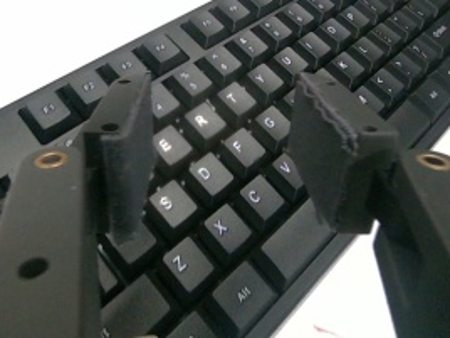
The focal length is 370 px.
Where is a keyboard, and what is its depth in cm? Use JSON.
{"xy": [402, 14], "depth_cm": 20.8}
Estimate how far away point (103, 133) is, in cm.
8.1
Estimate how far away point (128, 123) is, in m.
0.084
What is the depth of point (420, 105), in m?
0.178
